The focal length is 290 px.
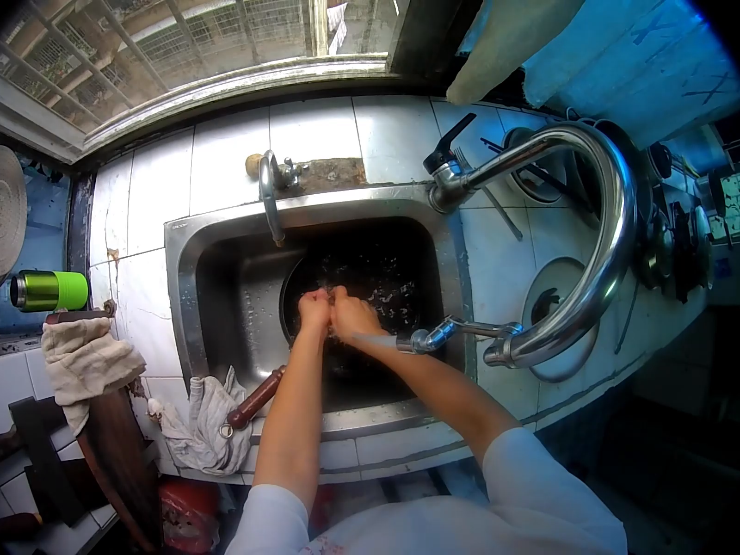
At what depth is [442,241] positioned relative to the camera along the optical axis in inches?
18.27

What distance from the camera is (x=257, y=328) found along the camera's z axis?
62.2 cm

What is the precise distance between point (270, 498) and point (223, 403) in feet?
0.753

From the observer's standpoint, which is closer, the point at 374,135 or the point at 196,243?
the point at 196,243

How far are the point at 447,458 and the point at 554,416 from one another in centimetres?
27.0

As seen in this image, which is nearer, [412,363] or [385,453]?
[412,363]

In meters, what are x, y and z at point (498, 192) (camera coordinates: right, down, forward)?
(0.236, -0.156, 0.468)

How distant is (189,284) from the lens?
0.415 m

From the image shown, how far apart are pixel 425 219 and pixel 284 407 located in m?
0.360

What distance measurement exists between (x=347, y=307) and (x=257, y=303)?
272mm

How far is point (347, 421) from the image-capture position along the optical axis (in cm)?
43.6

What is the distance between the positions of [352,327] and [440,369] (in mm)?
152

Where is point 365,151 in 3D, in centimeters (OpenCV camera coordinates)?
(-0.6, -21.3, 45.0)

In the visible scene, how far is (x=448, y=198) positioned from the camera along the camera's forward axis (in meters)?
0.415

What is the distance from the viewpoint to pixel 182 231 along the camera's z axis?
1.305ft

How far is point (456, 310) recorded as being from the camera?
18.02 inches

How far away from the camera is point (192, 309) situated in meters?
0.412

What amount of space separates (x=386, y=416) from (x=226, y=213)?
43.0cm

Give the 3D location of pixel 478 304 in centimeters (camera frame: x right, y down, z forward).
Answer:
(18.6, 4.5, 46.0)

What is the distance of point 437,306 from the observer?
0.483 metres

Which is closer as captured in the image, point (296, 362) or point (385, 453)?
point (296, 362)
